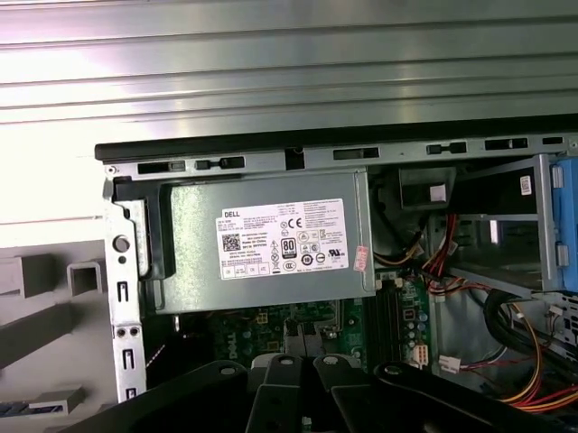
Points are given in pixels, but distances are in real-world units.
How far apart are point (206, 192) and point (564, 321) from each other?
402mm

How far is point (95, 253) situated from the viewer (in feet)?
1.190

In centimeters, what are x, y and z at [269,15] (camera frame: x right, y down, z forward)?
(-1.8, -21.6, 36.9)

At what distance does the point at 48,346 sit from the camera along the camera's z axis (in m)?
0.359

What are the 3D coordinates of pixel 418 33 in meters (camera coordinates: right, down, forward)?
(0.139, -0.200, 0.374)

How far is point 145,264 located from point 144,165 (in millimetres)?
56

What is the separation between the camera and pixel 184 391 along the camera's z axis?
9.2cm

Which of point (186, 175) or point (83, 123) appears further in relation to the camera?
point (83, 123)

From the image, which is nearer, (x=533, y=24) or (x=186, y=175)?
(x=186, y=175)

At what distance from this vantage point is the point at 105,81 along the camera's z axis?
365mm

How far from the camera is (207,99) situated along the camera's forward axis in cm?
36.8

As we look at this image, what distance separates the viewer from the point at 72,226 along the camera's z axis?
0.365 m

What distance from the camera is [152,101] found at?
1.202 ft

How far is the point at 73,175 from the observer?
0.365m

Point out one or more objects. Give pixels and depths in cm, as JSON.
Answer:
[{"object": "power supply", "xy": [263, 244], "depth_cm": 21.6}]

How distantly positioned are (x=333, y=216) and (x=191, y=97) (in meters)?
0.233

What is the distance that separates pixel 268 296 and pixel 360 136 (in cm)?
10.9
